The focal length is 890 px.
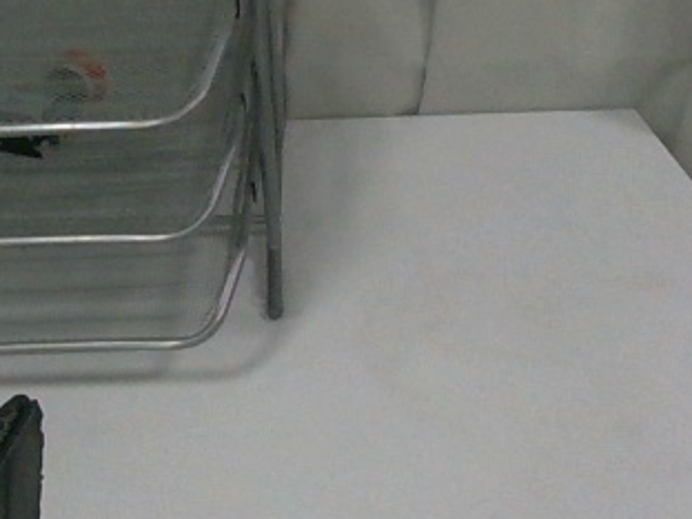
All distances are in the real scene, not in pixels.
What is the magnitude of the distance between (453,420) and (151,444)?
6.08 inches

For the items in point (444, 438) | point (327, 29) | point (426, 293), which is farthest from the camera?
point (327, 29)

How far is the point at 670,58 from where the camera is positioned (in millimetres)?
743

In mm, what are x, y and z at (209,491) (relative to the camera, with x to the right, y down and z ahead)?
(-65, 110, 424)

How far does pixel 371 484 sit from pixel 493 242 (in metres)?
0.22

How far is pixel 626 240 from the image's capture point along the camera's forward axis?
1.981 ft

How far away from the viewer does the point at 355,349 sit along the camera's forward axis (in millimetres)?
509

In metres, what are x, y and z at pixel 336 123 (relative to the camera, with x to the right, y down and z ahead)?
(-0.009, -0.113, 0.724)

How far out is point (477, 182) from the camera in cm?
65.7

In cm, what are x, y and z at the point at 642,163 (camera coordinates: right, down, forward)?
(22.6, -7.5, 68.6)

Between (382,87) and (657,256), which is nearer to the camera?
(657,256)

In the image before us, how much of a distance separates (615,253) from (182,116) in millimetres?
317

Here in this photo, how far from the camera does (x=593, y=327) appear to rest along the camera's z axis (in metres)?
0.53

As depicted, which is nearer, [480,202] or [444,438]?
[444,438]

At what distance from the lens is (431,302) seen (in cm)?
54.5

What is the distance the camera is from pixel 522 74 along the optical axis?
2.413 feet

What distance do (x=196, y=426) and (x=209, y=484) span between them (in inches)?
1.49

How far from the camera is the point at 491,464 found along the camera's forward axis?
441mm

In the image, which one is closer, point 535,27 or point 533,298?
point 533,298

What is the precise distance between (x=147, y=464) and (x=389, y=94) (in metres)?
0.41

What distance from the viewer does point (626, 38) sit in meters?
0.72

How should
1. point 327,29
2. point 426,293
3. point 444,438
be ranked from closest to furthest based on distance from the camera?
point 444,438, point 426,293, point 327,29

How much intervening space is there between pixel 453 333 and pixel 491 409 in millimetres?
63
